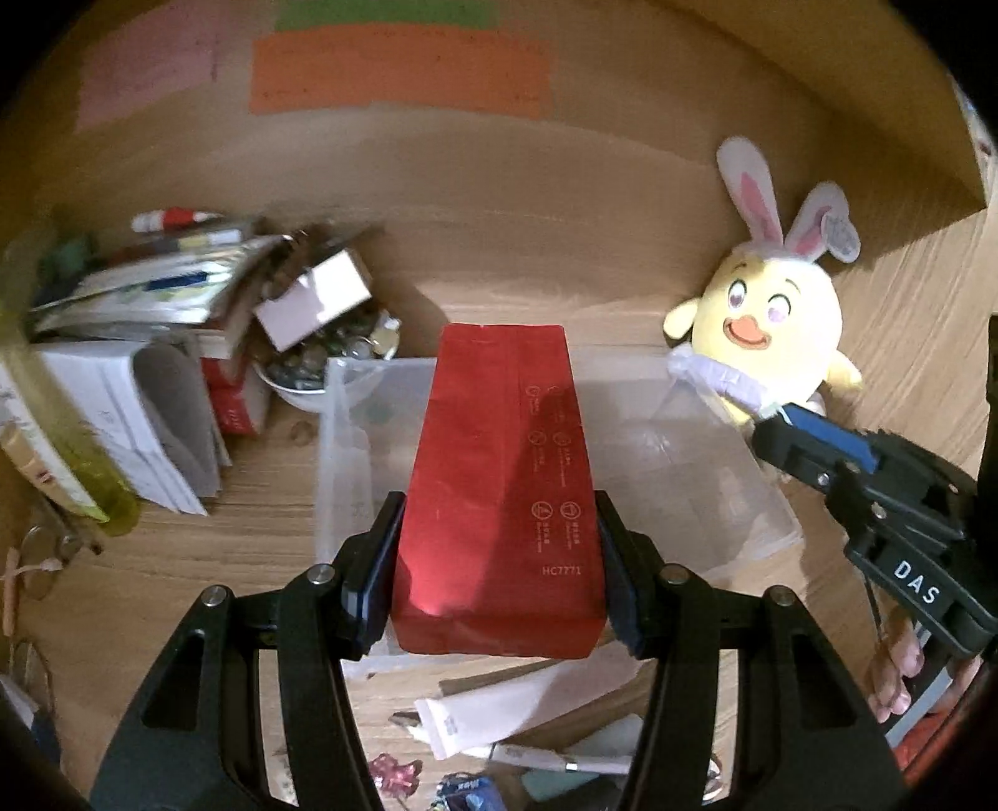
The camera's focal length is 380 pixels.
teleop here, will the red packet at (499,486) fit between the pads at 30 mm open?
no
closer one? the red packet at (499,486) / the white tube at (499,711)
That would be the red packet.
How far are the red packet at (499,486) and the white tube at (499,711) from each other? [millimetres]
Somewhere around 127 mm.
